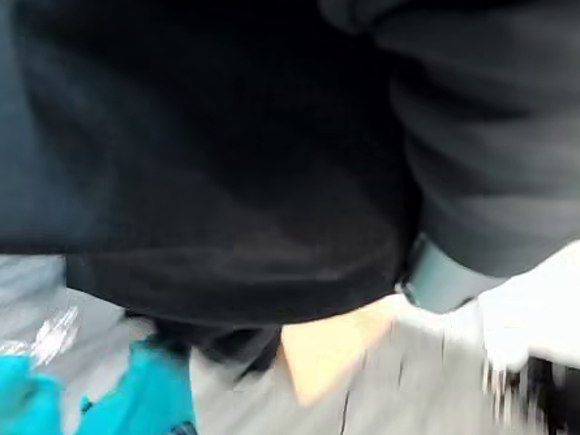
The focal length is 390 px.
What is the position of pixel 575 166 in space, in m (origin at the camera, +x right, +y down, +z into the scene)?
(0.052, -0.009, 0.068)

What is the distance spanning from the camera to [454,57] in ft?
0.200

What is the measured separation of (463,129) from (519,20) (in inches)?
0.76

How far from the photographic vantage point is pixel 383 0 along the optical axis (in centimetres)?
6.1

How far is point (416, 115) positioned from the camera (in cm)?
7.8

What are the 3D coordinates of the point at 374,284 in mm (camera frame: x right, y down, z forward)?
(26, 21, 120)

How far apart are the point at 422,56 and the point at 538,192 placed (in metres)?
0.036

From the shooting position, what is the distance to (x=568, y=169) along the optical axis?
0.068 meters

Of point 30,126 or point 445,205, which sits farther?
point 30,126

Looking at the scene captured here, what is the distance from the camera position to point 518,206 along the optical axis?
79 mm

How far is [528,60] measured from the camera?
0.065 meters

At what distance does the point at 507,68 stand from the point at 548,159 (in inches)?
0.73

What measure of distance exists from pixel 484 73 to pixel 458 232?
43mm

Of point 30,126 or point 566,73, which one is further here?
point 30,126

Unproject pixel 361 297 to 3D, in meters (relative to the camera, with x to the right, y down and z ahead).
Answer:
(0.024, 0.026, 0.127)

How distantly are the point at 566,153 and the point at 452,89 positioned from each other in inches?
0.92

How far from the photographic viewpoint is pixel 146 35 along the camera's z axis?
106 mm

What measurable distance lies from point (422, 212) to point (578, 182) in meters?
0.042

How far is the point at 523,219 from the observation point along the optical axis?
0.270 feet

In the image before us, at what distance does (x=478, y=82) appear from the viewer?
0.064 meters
